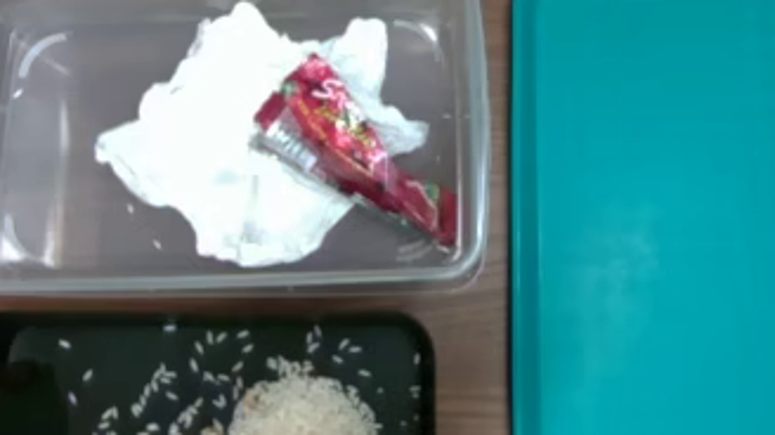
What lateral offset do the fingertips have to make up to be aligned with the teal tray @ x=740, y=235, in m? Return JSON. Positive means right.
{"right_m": 0.183}

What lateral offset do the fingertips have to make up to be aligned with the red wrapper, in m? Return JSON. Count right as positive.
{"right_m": -0.064}

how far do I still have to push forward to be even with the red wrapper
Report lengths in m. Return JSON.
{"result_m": 0.311}

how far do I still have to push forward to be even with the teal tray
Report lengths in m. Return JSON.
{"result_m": 0.314}

